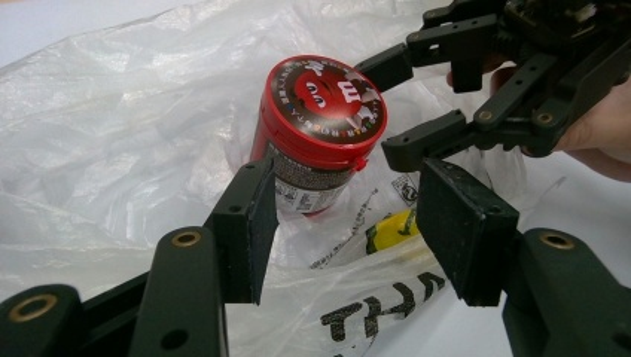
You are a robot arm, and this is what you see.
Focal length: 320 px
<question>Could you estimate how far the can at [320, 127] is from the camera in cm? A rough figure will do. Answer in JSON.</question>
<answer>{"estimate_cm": 15}</answer>
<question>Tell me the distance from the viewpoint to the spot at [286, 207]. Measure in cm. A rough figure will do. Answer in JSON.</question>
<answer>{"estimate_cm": 19}</answer>
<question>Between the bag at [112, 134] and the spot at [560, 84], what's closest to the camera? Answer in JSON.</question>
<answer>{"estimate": "spot at [560, 84]"}</answer>
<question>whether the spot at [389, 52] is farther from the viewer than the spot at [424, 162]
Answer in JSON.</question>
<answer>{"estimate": true}</answer>
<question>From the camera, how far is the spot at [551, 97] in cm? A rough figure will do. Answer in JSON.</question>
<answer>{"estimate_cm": 15}</answer>
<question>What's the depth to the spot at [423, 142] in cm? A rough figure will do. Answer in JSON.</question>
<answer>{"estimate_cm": 16}</answer>
